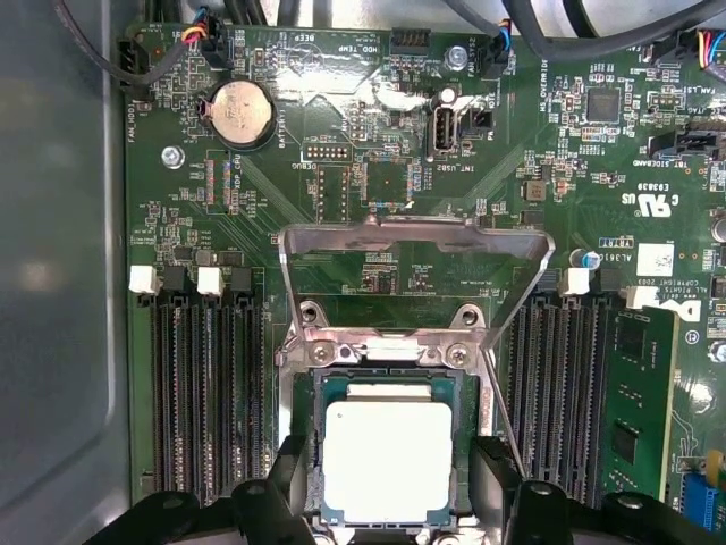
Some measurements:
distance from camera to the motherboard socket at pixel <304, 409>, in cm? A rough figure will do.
roughly 16 cm
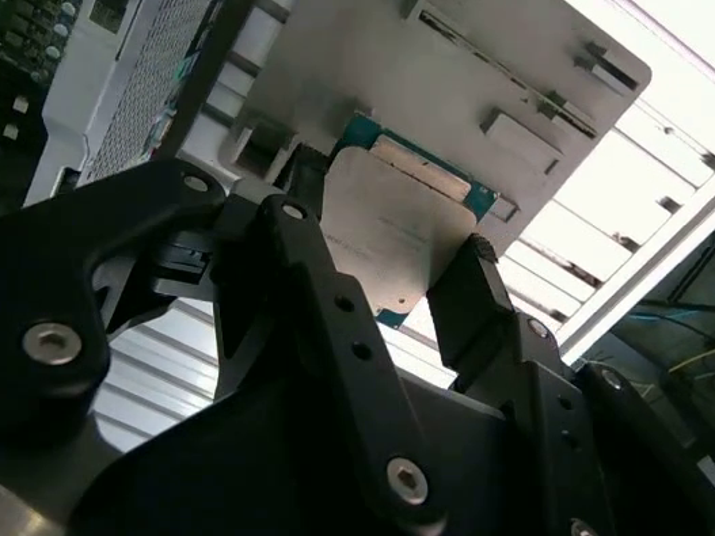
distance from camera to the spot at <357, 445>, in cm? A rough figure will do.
roughly 7 cm
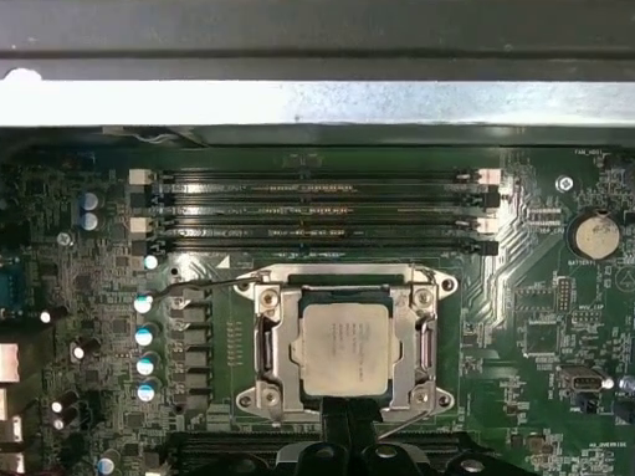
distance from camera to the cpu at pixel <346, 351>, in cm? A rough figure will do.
roughly 23 cm
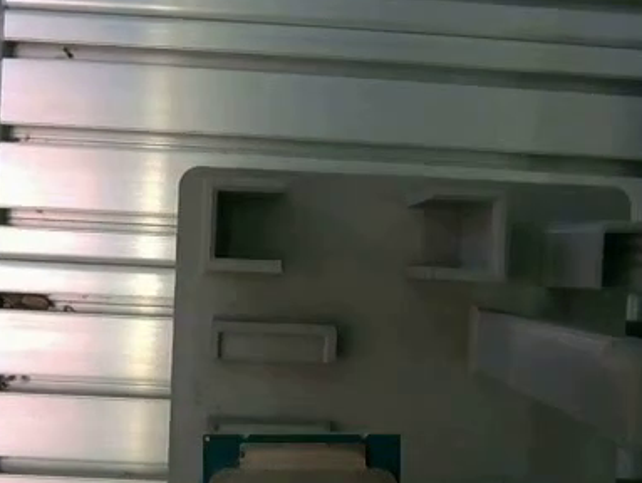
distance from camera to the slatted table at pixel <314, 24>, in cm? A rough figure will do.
roughly 32 cm
